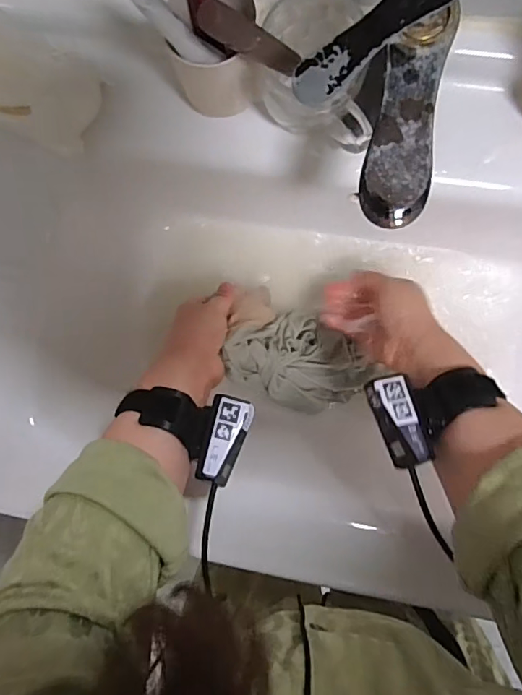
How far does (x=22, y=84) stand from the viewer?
0.39 metres

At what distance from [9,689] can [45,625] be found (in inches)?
1.57

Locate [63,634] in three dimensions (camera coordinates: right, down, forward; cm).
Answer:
(-11.0, 15.9, 27.4)

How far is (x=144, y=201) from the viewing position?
0.51m

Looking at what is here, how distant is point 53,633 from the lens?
27.2 cm

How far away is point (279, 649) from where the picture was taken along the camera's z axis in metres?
0.30

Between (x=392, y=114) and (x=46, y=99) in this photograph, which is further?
(x=46, y=99)

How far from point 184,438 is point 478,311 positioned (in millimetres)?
373

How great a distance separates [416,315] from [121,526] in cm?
29.7

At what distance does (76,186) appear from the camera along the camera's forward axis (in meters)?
0.45

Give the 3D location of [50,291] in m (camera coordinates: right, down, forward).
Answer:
(-0.211, -0.057, 0.475)

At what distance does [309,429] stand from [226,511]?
132 millimetres

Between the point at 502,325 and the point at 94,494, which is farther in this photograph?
the point at 502,325

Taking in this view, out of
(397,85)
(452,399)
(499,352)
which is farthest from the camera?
(499,352)

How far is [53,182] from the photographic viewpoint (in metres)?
0.44

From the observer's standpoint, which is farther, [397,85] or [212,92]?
[212,92]

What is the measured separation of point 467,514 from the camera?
35.0 cm

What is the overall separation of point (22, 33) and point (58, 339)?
274 millimetres

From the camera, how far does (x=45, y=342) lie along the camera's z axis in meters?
0.49

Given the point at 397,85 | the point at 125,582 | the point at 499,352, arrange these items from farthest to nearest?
the point at 499,352, the point at 125,582, the point at 397,85

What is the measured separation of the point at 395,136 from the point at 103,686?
342 mm

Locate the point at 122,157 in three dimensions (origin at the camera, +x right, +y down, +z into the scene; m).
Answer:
(-0.137, -0.188, 0.466)

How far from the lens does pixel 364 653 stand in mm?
300
